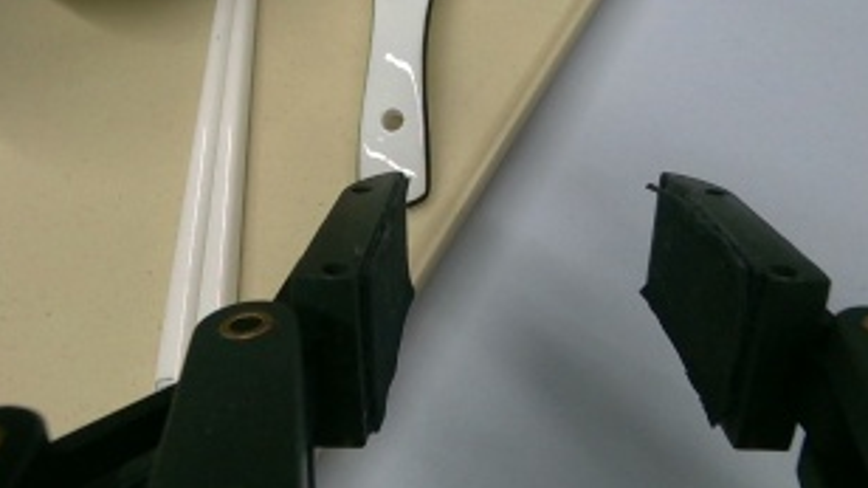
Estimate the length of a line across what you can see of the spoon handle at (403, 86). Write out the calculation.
Actual size ~ 1.7 cm
Endpoints: (367, 85), (424, 87)
Apparent size = sqrt((424 - 367)**2 + (87 - 85)**2) = 57 px
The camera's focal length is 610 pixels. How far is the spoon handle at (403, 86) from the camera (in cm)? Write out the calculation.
Depth = focal length * actual size / apparent size = 610 * 1.7 / 57 = 18.2 cm
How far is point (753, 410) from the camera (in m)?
0.080
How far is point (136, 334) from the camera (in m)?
0.174
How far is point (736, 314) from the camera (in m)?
0.079
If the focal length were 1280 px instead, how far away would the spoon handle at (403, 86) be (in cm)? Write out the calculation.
Depth = focal length * actual size / apparent size = 1280 * 1.7 / 57 = 38.2 cm
